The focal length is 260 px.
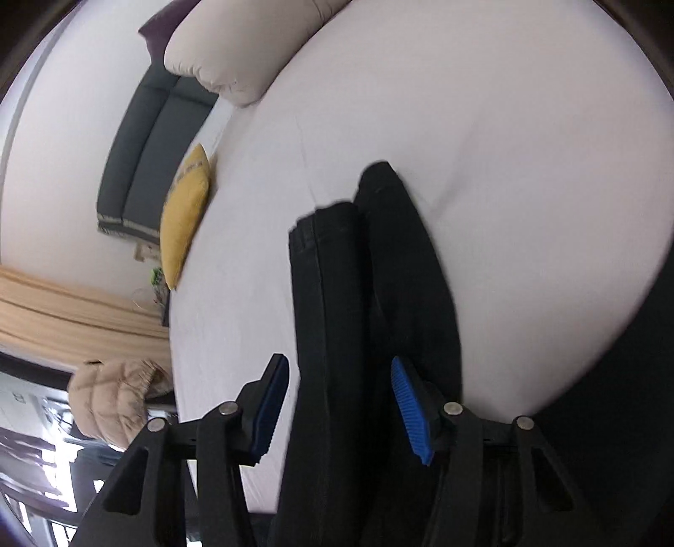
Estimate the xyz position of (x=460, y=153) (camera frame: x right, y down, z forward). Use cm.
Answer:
(7.2, -8.0, 12.2)

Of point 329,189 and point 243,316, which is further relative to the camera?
point 243,316

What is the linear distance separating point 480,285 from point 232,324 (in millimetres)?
296

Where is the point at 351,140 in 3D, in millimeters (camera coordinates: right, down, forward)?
(12, -134, 201)

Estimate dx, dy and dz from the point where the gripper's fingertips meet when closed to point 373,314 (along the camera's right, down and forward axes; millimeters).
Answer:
(17, -24, 7)

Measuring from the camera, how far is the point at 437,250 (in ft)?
0.416

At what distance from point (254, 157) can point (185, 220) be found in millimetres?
390

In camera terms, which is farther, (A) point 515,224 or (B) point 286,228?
(B) point 286,228

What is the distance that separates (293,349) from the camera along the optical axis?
0.203m

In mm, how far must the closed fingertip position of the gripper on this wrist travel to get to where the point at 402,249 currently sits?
68

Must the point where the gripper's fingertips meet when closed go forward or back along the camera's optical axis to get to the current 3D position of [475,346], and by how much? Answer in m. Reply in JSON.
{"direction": "back", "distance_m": 0.026}

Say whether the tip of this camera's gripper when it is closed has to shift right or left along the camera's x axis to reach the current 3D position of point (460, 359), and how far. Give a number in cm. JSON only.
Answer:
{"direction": "right", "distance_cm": 5.5}

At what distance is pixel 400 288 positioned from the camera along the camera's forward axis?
12.9 cm

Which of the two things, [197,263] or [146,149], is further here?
[146,149]

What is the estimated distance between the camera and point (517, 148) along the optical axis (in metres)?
0.096

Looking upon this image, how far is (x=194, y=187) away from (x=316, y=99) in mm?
506

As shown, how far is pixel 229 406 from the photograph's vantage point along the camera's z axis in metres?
0.075

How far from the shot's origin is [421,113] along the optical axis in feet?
0.486

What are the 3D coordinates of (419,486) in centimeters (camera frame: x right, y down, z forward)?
(3.8, 9.3, 9.1)

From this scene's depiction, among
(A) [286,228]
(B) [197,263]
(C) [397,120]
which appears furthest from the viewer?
(B) [197,263]

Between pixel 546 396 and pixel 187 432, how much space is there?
0.134m

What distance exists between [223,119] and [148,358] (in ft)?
4.698

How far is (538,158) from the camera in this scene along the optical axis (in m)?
0.087

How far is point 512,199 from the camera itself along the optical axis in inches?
3.89

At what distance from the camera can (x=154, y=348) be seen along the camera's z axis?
134.1 centimetres

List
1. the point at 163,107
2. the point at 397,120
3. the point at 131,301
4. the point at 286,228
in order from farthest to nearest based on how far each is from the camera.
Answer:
the point at 131,301
the point at 163,107
the point at 286,228
the point at 397,120

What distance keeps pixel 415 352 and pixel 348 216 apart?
0.294ft
